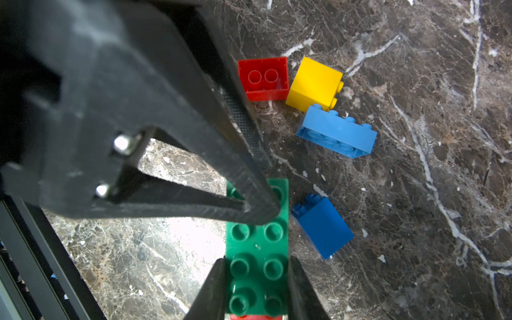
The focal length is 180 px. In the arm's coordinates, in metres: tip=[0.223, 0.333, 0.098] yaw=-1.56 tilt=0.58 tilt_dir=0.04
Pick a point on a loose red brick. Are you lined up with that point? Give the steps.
Loose red brick: at (265, 79)
Where the gripper would land: (254, 266)
Error right in the image: about 0.009 m
Error up in the image: about 0.137 m
Image right, in the arm's axes = (cos(yaw), sin(yaw)) = (cos(-1.56), sin(-1.56)) = (0.011, -1.000)
Image up, in the arm's axes = (-sin(yaw), cos(yaw)) = (1.000, 0.011)
Move = error right * image right + error up * image up = 0.009 * (0.011, -1.000) + 0.137 * (1.000, 0.011) = (0.137, -0.007) m
New position = tip + move = (0.223, 0.333) + (0.137, -0.007) = (0.360, 0.326) m
Distance to move = sqrt(0.137^2 + (-0.007)^2) = 0.137 m
Lined up (within 0.02 m)? 0.137 >= 0.02, so no
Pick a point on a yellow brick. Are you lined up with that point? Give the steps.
Yellow brick: at (313, 83)
Where the gripper would land: (254, 266)
Error right in the image: about 0.052 m
Error up in the image: about 0.127 m
Image right, in the arm's axes = (cos(yaw), sin(yaw)) = (cos(-1.56), sin(-1.56)) = (0.011, -1.000)
Image up, in the arm's axes = (-sin(yaw), cos(yaw)) = (1.000, 0.011)
Move = error right * image right + error up * image up = 0.052 * (0.011, -1.000) + 0.127 * (1.000, 0.011) = (0.128, -0.051) m
New position = tip + move = (0.223, 0.333) + (0.128, -0.051) = (0.351, 0.282) m
Distance to move = sqrt(0.128^2 + (-0.051)^2) = 0.138 m
Lined up (within 0.02 m)? 0.138 >= 0.02, so no
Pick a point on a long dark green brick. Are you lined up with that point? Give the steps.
Long dark green brick: at (258, 249)
Where the gripper would land: (254, 266)
Error right in the image: about 0.002 m
Error up in the image: about 0.011 m
Image right, in the arm's axes = (cos(yaw), sin(yaw)) = (cos(-1.56), sin(-1.56)) = (0.011, -1.000)
Image up, in the arm's axes = (-sin(yaw), cos(yaw)) = (1.000, 0.011)
Move = error right * image right + error up * image up = 0.002 * (0.011, -1.000) + 0.011 * (1.000, 0.011) = (0.011, -0.002) m
New position = tip + move = (0.223, 0.333) + (0.011, -0.002) = (0.234, 0.331) m
Distance to move = sqrt(0.011^2 + (-0.002)^2) = 0.011 m
Lined up (within 0.02 m)? 0.011 < 0.02, so yes
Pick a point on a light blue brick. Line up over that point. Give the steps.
Light blue brick: at (336, 133)
Where the gripper would land: (254, 266)
Error right in the image: about 0.072 m
Error up in the image: about 0.083 m
Image right, in the arm's axes = (cos(yaw), sin(yaw)) = (cos(-1.56), sin(-1.56)) = (0.011, -1.000)
Image up, in the arm's axes = (-sin(yaw), cos(yaw)) = (1.000, 0.011)
Move = error right * image right + error up * image up = 0.072 * (0.011, -1.000) + 0.083 * (1.000, 0.011) = (0.084, -0.071) m
New position = tip + move = (0.223, 0.333) + (0.084, -0.071) = (0.307, 0.262) m
Distance to move = sqrt(0.084^2 + (-0.071)^2) = 0.110 m
Lined up to begin with (within 0.02 m)? 0.110 >= 0.02, so no
